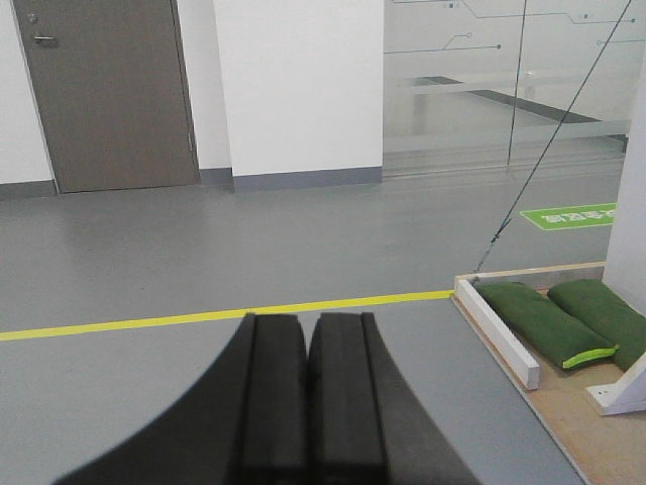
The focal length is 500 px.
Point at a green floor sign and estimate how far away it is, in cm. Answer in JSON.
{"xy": [569, 216], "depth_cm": 252.7}
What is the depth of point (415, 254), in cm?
221.1
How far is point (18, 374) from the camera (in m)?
1.564
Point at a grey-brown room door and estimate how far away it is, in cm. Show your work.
Pixel: (106, 91)
Edge pixels: (36, 101), (185, 81)
Apparent span = √((185 − 36)² + (101 − 81)²) = 150 px
Real span ≈ 89.5 cm
Depth = focal length × real span ÷ apparent span = 500 × 89.5 ÷ 150 = 298.3 cm
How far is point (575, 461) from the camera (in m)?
1.147
